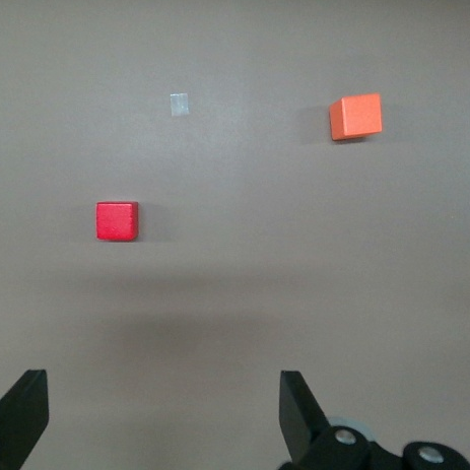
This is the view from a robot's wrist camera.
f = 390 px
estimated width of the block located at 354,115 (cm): 6.4
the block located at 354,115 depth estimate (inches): 19.8
